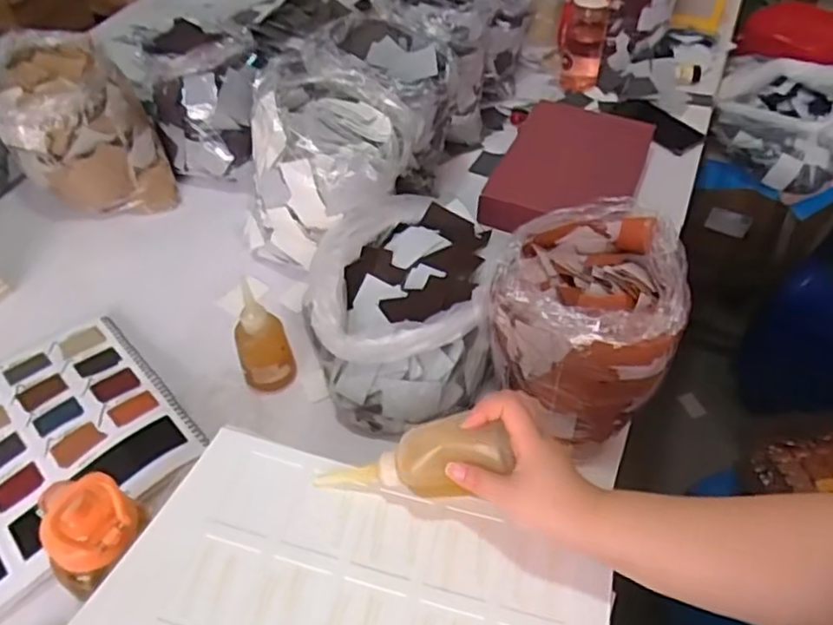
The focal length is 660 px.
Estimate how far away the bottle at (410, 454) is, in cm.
53.8
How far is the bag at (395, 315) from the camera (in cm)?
81.7
